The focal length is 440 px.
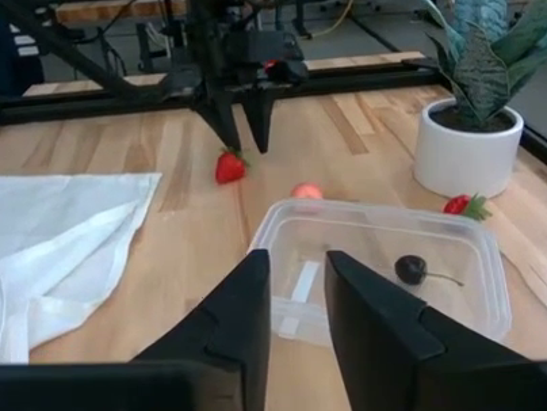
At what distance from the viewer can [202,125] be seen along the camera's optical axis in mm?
637

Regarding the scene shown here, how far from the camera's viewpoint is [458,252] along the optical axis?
1.132ft

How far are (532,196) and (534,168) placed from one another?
0.06 m

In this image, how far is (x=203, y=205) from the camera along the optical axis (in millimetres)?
472

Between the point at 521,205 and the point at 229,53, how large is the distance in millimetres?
336

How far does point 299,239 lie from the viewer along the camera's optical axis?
387 millimetres

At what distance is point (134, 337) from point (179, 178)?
0.23m

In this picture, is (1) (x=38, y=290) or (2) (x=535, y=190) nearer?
(1) (x=38, y=290)

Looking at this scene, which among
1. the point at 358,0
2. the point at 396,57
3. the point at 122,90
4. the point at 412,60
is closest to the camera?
the point at 122,90

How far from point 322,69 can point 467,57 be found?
39.7 centimetres

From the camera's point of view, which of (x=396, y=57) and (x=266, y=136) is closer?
(x=266, y=136)

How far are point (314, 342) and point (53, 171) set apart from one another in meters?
0.41

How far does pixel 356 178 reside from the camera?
504 mm

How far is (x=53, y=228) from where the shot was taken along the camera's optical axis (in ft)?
1.45

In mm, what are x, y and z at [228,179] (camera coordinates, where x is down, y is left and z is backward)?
(-30, 52, -503)

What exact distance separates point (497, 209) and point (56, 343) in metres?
0.41

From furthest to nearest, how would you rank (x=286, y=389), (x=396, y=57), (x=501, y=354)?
(x=396, y=57)
(x=286, y=389)
(x=501, y=354)

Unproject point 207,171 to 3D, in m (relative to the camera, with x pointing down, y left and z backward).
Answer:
(-0.041, 0.079, -0.529)

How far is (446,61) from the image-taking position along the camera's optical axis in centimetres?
43.5

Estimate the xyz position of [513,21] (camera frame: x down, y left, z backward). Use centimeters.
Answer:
(-16.4, -21.3, -38.9)

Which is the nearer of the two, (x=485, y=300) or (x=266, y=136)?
(x=485, y=300)

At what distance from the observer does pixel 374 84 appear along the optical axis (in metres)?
0.73

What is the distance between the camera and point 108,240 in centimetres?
41.7
